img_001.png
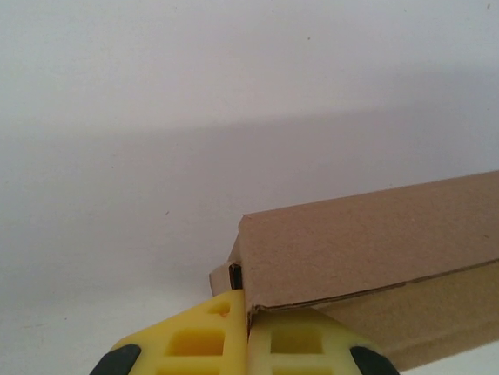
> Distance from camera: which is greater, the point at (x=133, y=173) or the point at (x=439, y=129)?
The point at (x=439, y=129)
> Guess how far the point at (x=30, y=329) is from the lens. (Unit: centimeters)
16.6 centimeters
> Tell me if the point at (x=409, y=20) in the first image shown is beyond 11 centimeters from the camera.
Yes
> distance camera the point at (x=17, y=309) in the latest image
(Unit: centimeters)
16.7 centimeters
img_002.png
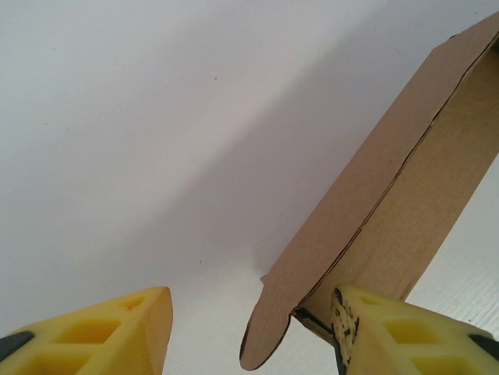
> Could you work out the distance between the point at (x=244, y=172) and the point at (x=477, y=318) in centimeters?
19.3 centimeters
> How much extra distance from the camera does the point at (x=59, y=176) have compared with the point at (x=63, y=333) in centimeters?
20.5 centimeters
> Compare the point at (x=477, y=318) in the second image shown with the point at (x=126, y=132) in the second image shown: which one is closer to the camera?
The point at (x=477, y=318) in the second image shown
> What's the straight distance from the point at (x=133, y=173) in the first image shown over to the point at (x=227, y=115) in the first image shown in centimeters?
6.8 centimeters
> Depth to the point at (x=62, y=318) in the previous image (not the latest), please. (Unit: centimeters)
17.0 centimeters
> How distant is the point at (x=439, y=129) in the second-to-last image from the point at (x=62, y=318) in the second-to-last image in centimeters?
26.6 centimeters
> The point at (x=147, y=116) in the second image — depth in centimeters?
27.5 centimeters
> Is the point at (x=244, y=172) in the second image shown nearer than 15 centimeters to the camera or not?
No
